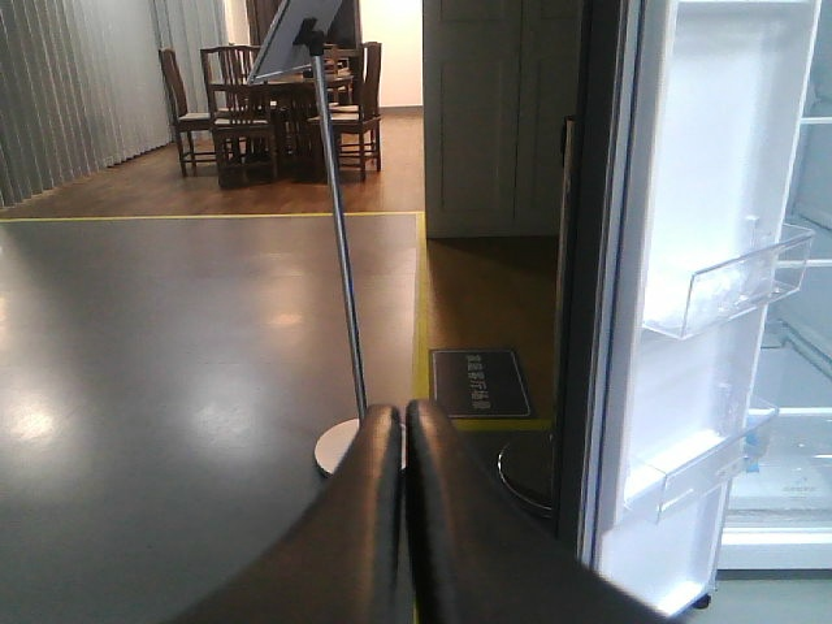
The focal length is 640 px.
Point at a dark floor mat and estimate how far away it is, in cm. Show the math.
Position in the image: (479, 384)
Edge pixels: (432, 383), (524, 383)
Size in pixels = 524 - 432 = 92 px
Real size: about 28.8 cm
Depth = focal length * real size / size in pixels = 640 * 28.8 / 92 = 200.3 cm
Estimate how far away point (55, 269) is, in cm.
333.5
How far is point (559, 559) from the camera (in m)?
0.069
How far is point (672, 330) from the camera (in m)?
0.757
